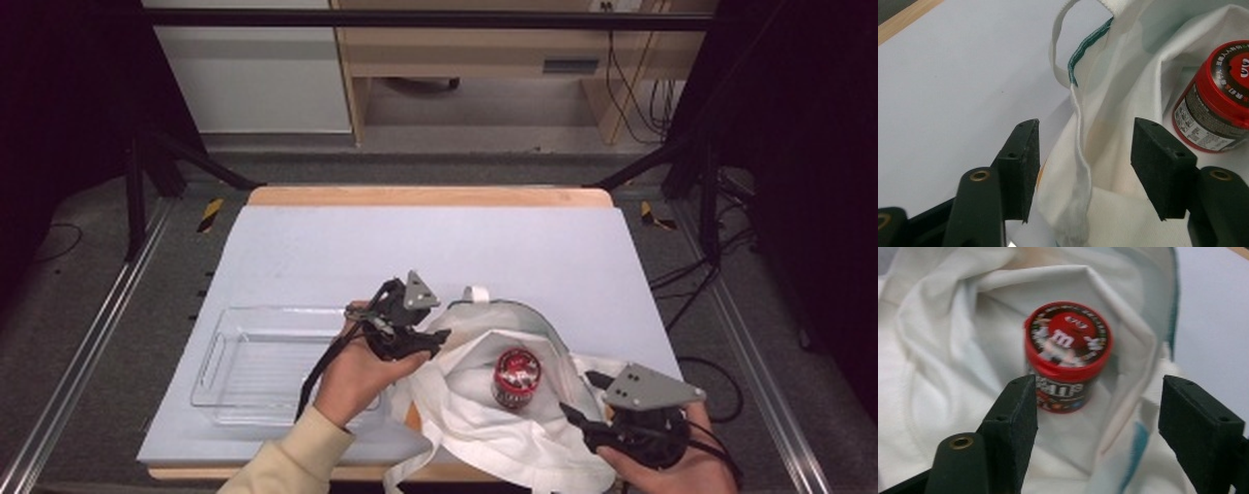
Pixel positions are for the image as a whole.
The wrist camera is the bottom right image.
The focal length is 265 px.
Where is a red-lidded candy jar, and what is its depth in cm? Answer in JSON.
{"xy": [1068, 356], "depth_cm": 17.7}
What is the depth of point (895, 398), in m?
0.188
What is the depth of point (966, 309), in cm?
22.1
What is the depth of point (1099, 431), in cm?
23.0
